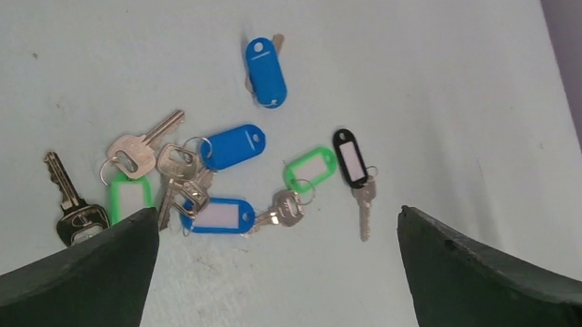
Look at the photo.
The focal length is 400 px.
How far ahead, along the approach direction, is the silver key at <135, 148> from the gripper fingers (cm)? 7.4
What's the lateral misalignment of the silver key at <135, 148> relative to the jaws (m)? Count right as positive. -0.082
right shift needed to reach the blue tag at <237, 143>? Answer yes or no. No.
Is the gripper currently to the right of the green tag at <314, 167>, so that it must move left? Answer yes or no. No.
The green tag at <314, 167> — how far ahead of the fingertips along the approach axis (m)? 0.109
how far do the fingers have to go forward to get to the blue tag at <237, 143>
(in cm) 9.8
